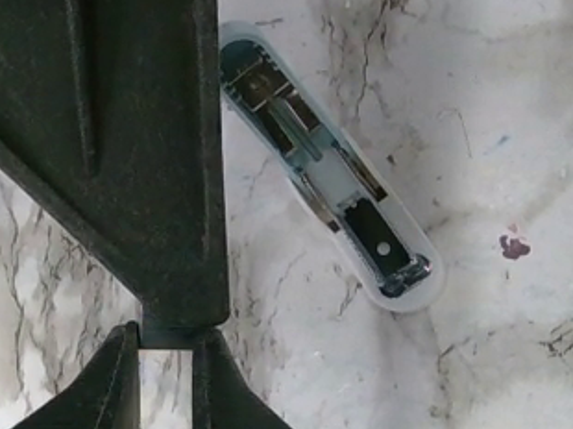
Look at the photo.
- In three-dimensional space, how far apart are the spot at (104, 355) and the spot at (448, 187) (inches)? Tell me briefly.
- About 6.7 in apart.
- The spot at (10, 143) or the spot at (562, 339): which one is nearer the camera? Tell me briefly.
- the spot at (10, 143)
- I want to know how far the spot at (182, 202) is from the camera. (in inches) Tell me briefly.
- Depth: 5.1 in.
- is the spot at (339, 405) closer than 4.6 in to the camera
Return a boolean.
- false
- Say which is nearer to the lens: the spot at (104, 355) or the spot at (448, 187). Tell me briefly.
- The spot at (104, 355), by the look of it.
